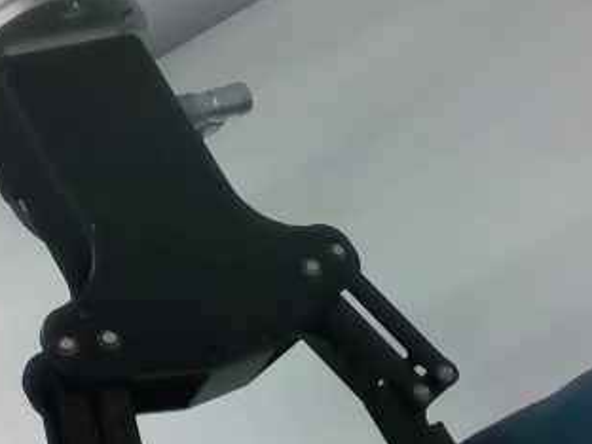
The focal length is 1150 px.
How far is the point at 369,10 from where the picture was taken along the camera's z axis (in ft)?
2.31

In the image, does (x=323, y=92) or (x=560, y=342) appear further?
(x=323, y=92)

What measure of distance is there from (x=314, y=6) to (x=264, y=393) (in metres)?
0.34

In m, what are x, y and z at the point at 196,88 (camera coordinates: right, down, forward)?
(-0.062, -0.083, 0.723)

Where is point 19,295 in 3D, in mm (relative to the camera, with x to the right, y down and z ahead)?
(-148, 39, 612)

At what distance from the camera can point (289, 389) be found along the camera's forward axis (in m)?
0.46

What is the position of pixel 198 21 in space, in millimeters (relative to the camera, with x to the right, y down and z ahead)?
(-68, -138, 808)

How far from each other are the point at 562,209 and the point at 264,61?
0.915ft

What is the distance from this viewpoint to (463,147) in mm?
550

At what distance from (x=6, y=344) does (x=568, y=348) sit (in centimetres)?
29.4

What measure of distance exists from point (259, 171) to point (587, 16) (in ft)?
0.60

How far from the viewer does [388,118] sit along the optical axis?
1.967 feet

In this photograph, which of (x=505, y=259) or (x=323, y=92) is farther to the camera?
(x=323, y=92)

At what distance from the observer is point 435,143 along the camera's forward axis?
56.3cm

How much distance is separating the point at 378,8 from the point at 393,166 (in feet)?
0.57

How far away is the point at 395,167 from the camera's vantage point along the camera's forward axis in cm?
55.9

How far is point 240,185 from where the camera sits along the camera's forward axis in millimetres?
609

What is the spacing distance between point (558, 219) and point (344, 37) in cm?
25.1

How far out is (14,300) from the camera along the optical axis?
610 millimetres

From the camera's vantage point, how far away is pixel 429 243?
50.2 cm

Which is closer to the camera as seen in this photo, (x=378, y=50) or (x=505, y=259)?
(x=505, y=259)
